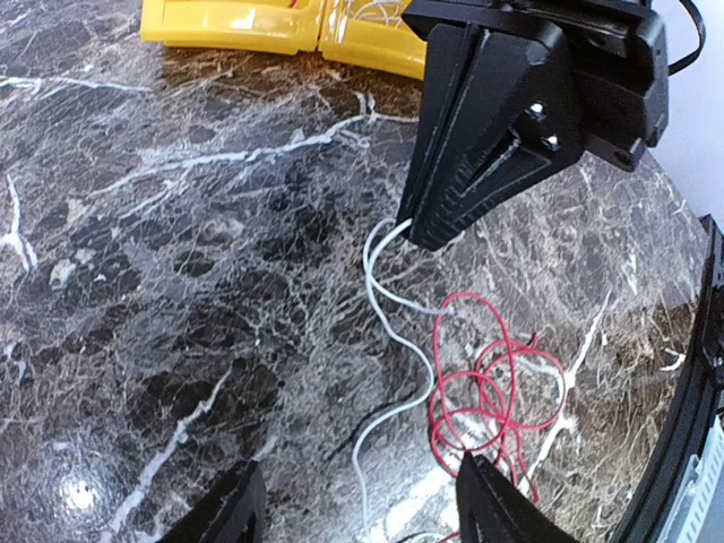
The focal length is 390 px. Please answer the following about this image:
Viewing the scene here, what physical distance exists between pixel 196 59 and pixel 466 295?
242mm

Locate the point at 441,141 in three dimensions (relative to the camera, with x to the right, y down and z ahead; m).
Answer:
(0.030, -0.044, 0.122)

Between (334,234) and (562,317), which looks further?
(562,317)

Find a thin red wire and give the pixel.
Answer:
(487, 390)

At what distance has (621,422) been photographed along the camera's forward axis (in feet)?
0.699

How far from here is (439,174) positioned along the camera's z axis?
12.4cm

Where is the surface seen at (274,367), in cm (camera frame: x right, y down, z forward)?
(-3.5, 4.2, 16.9)

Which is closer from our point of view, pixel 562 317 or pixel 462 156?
pixel 462 156

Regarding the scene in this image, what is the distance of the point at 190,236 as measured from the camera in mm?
182

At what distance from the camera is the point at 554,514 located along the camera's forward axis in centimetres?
17.4

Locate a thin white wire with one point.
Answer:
(388, 328)

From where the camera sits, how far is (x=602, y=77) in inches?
3.69

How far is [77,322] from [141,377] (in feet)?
0.137

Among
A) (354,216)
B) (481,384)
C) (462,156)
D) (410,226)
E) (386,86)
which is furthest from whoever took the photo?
(386,86)

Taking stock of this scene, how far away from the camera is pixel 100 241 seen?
0.166 m

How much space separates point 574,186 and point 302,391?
284mm

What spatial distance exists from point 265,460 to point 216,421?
0.088ft

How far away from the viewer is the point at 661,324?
268 mm

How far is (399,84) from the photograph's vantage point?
0.278 meters
